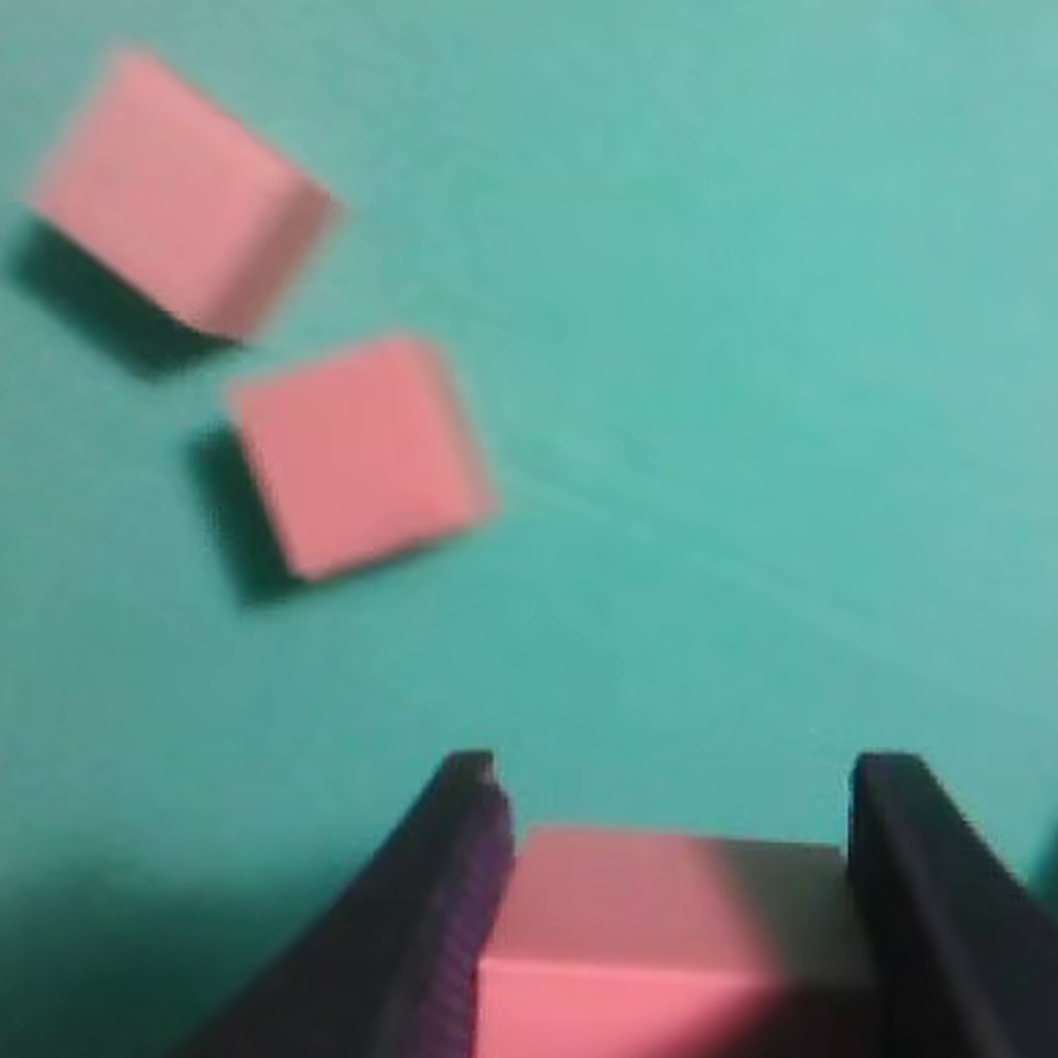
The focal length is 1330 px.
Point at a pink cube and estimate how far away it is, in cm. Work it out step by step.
Position in the image: (162, 186)
Edge pixels: (123, 276), (238, 124)
Apparent size = √((238 - 123)² + (276 - 124)²) = 191 px
Actual size ≈ 3.1 cm
Depth = focal length · actual size / apparent size = 1330 · 3.1 / 191 = 21.6 cm
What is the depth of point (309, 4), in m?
0.235
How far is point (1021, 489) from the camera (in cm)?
24.0
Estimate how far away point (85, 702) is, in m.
0.242
